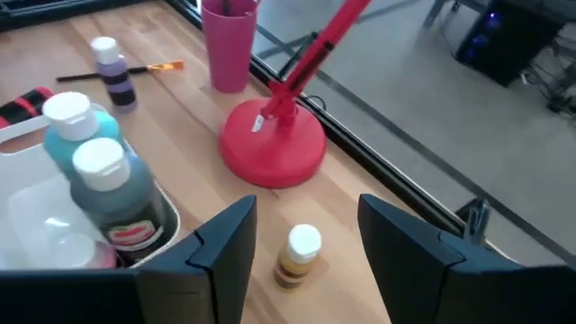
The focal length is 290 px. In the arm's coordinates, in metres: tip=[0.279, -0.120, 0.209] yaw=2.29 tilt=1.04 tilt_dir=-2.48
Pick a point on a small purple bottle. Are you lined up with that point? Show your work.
Small purple bottle: at (113, 74)
Where the gripper would land, going straight down: (275, 322)
Error right in the picture ~ -0.216 m
Error up in the picture ~ 0.260 m
Picture right, in the arm's axes = (cos(yaw), sin(yaw)) = (cos(2.29), sin(2.29)) = (-0.659, 0.752)
Picture up, in the arm's axes = (-sin(yaw), cos(yaw)) = (-0.752, -0.659)
Move = error right * picture right + error up * picture up = -0.216 * (-0.659, 0.752) + 0.260 * (-0.752, -0.659) = (-0.053, -0.334) m
New position = tip + move = (0.279, -0.120) + (-0.053, -0.334) = (0.226, -0.454) m
Distance to move = sqrt((-0.053)**2 + (-0.334)**2) = 0.338 m
Lined up (within 0.02 m)? 0.338 >= 0.02, so no
